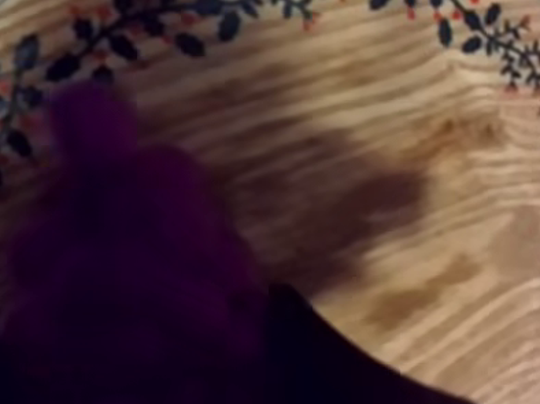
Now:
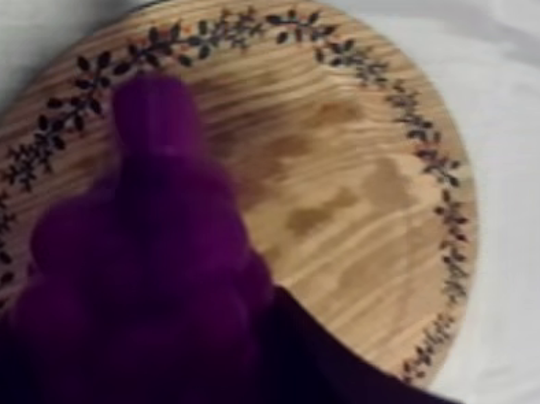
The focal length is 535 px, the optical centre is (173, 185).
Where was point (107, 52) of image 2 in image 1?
[33, 38]
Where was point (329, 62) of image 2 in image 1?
[460, 45]
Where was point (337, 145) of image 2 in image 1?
[460, 188]
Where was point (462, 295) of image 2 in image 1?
out of view
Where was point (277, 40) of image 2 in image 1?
[371, 2]
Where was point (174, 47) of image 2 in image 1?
[168, 18]
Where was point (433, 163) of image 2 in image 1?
out of view
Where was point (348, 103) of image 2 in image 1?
[486, 118]
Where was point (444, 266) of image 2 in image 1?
out of view
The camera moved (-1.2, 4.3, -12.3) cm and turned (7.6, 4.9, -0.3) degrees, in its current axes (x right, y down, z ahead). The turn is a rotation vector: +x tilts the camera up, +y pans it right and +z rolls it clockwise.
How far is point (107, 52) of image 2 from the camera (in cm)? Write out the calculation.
Match in image 1: (33, 38)
Lens distortion: too large to triangulate
Depth ≈ 24.1 cm
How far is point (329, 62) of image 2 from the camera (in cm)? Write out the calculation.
Match in image 1: (460, 45)
Lens distortion: too large to triangulate
Depth ≈ 26.3 cm
